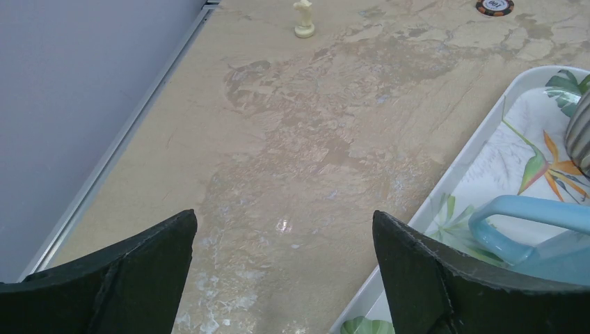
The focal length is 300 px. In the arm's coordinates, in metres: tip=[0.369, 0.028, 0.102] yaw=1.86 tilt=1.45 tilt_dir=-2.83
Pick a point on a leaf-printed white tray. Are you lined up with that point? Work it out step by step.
Leaf-printed white tray: pixel (511, 161)
Spot straight below the gripper: (303, 269)
Gap right in the image ≈ 0.170 m
Gap up in the image ≈ 0.077 m
Image right, in the arm's axes = (cos(yaw), sin(yaw)) = (cos(1.86), sin(1.86)) = (-0.285, 0.958)
Image up, in the arm's axes = (-sin(yaw), cos(yaw)) = (-0.958, -0.285)
Move = gap right * image right + gap up * image up = 0.170 * (-0.285, 0.958) + 0.077 * (-0.958, -0.285) = (-0.122, 0.141) m
New position = tip + move = (0.369, 0.028) + (-0.122, 0.141) = (0.247, 0.169) m
Length of the move = sqrt((-0.122)^2 + 0.141^2) = 0.186 m
Lined up (within 0.02 m)? 0.186 >= 0.02, so no
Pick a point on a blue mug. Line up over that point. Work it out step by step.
Blue mug: pixel (541, 266)
Spot straight below the gripper: (303, 269)
Gap right in the image ≈ 0.147 m
Gap up in the image ≈ -0.010 m
Image right, in the arm's axes = (cos(yaw), sin(yaw)) = (cos(1.86), sin(1.86)) = (-0.285, 0.958)
Image up, in the arm's axes = (-sin(yaw), cos(yaw)) = (-0.958, -0.285)
Move = gap right * image right + gap up * image up = 0.147 * (-0.285, 0.958) + (-0.010) * (-0.958, -0.285) = (-0.032, 0.144) m
New position = tip + move = (0.369, 0.028) + (-0.032, 0.144) = (0.337, 0.172) m
Length of the move = sqrt((-0.032)^2 + 0.144^2) = 0.148 m
Lined up already (within 0.02 m)? 0.148 >= 0.02, so no
